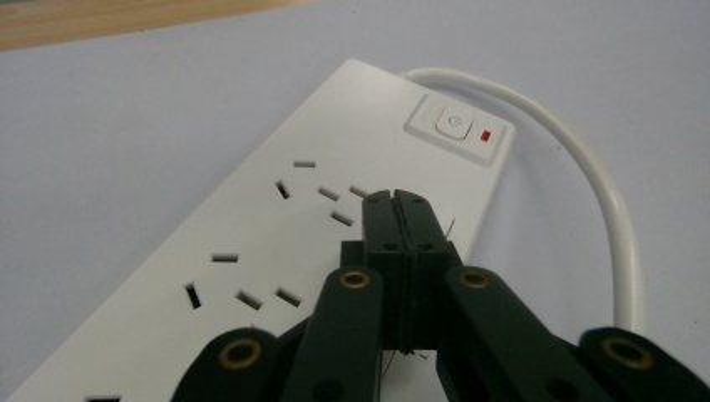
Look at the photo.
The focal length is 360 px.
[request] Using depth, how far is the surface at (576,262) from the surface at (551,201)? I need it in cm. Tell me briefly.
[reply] Straight-line distance, the surface at (576,262) to the surface at (551,201): 3cm.
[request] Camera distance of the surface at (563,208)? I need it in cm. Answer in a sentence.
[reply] Measured from the camera, the surface at (563,208) is 17cm away.
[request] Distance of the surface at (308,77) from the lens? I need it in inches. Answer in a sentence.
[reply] From the viewpoint of this photo, the surface at (308,77) is 8in away.
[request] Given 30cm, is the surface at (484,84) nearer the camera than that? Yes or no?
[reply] Yes.
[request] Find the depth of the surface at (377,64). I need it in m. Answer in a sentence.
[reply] Relative to the camera, the surface at (377,64) sits at a depth of 0.21m.
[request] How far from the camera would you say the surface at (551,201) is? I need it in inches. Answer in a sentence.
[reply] The surface at (551,201) lies at roughly 7in from the camera.
